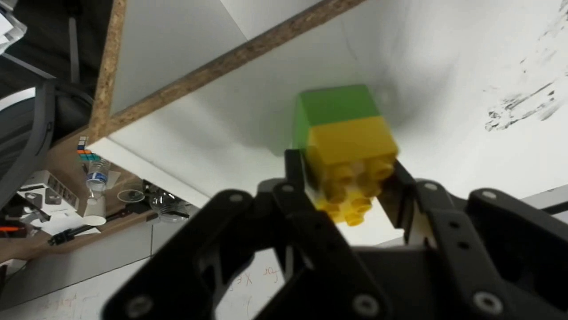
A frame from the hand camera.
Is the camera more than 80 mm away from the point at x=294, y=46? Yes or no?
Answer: Yes.
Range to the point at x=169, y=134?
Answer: The point at x=169, y=134 sits about 159 mm away.
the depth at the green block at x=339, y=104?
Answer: I'd estimate 148 mm.
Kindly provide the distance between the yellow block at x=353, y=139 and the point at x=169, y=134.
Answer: They're about 88 mm apart.
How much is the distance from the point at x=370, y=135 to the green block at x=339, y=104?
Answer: Best guess: 21 mm.
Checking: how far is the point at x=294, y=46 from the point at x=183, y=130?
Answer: Straight line: 67 mm.
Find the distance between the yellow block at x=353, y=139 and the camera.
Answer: I'd estimate 136 mm.
